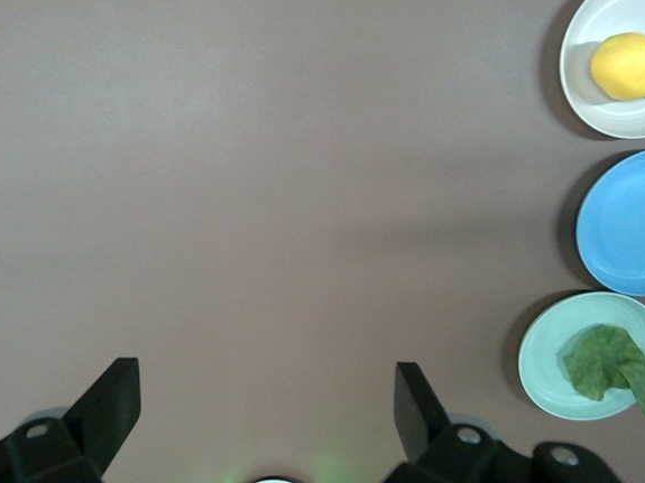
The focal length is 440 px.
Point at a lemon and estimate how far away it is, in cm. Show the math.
Location: (620, 65)
Opposite edges: (619, 34), (619, 100)
Apparent size = 100 − 34 = 66 px
Actual size ≈ 7.3 cm
Distance = focal length × actual size / apparent size = 440 × 7.3 / 66 = 48.7 cm
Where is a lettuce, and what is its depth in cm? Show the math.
Location: (606, 361)
Opposite edges: (603, 398), (624, 328)
Apparent size = √((624 − 603)² + (398 − 328)²) = 73 px
Actual size ≈ 10.1 cm
Distance = focal length × actual size / apparent size = 440 × 10.1 / 73 = 60.9 cm
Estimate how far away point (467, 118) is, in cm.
55.6
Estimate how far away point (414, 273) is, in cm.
60.4
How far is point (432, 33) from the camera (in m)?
0.535
